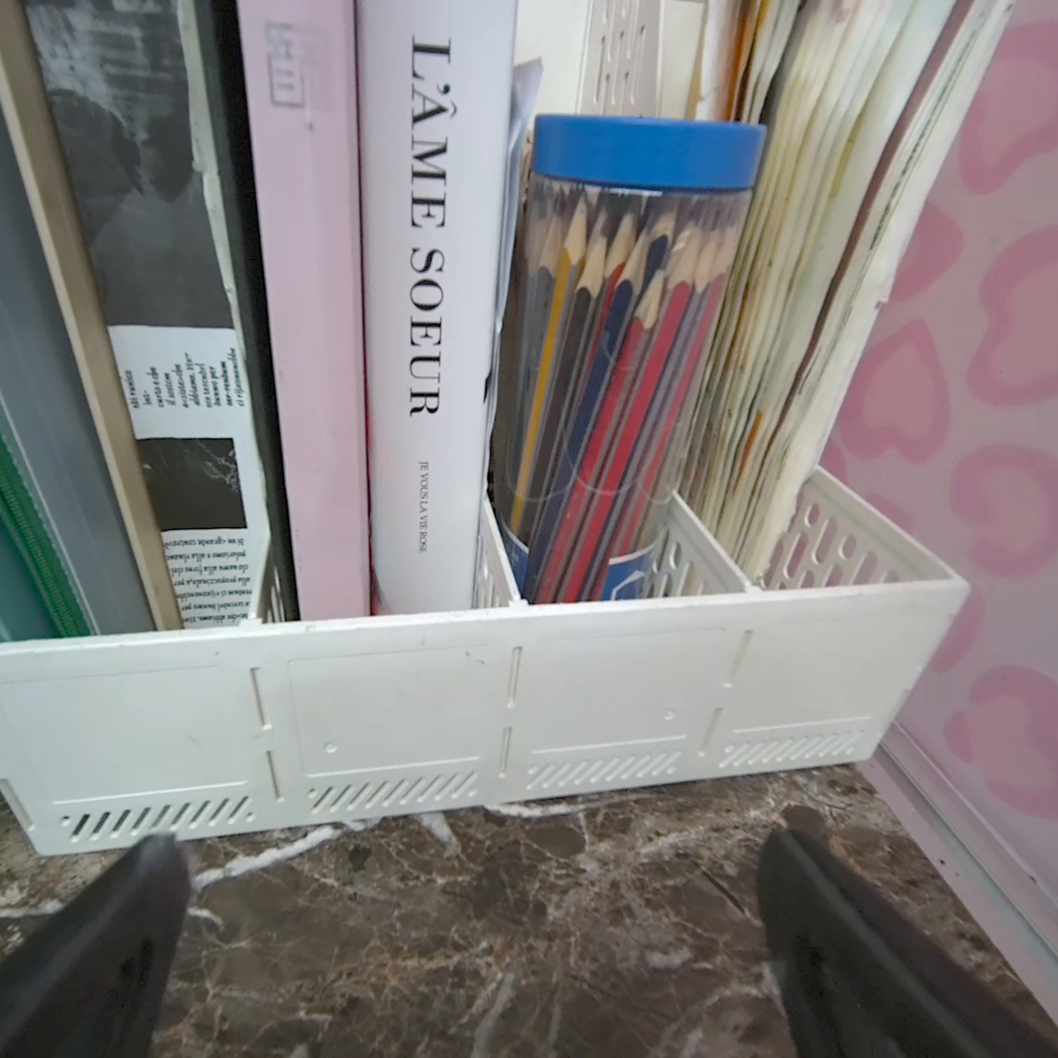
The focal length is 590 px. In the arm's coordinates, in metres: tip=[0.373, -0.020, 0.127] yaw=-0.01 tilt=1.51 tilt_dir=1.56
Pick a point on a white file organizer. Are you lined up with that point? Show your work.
White file organizer: at (377, 732)
Where the gripper would land if lowered straight down: below the image
Offset right in the image ≈ -0.029 m
Offset up in the image ≈ 0.084 m
Image right, in the arm's axes = (cos(yaw), sin(yaw)) = (cos(-0.01), sin(-0.01)) = (1.000, -0.010)
Image up, in the arm's axes = (-sin(yaw), cos(yaw)) = (0.010, 1.000)
Move = offset right × image right + offset up × image up = -0.029 × (1.000, -0.010) + 0.084 × (0.010, 1.000) = (-0.028, 0.084) m
Target = tip + move = (0.373, -0.020) + (-0.028, 0.084) = (0.345, 0.064) m
Length of the move = √((-0.028)² + 0.084²) = 0.089 m
Lined up (within 0.02 m)? 0.089 ≥ 0.02, so no
